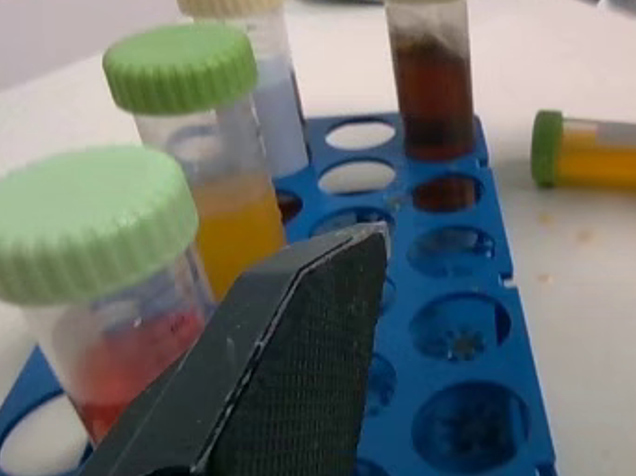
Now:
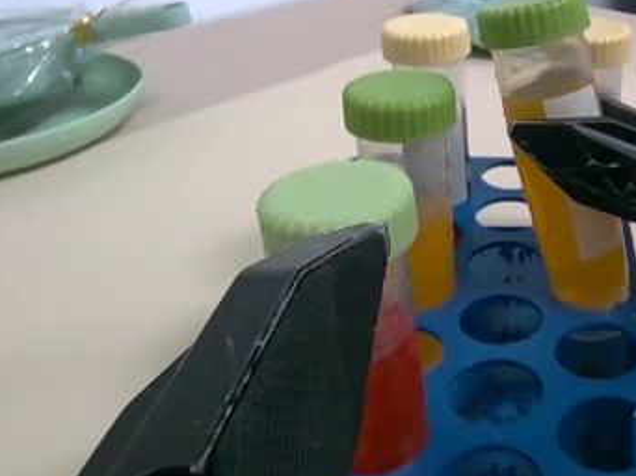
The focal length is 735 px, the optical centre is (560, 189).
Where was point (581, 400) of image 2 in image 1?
[440, 388]
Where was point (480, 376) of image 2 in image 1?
hidden
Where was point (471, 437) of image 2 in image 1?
hidden
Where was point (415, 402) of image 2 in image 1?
hidden
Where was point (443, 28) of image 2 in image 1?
out of view
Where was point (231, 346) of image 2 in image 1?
on the gripper
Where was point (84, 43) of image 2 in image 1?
out of view
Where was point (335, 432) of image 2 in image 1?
on the gripper
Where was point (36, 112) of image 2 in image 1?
out of view
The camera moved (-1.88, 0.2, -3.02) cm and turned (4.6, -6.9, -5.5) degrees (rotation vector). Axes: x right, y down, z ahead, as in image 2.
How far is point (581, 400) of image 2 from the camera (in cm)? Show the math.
In image 1: (440, 388)
Lens distortion: small
Corrected for the turn = (440, 388) rotated by (-4.6, 6.9, 5.5) degrees = (506, 441)
Disparity in x = 506 − 581 = -75 px
Pixels from centre = 506 − 560 = -54 px
Depth = (focal length × move right − pixels from centre × move ahead) / disparity = (735 × (-1.88) − (-54) × (-3.02)) / (-75) = (-1381.8 − 163.08) / (-75) = -1544.88 / (-75) = 20.6 cm
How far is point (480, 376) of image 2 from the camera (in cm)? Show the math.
In image 1: hidden, so can't triangulate
Depth by eye ≈ 22.1 cm
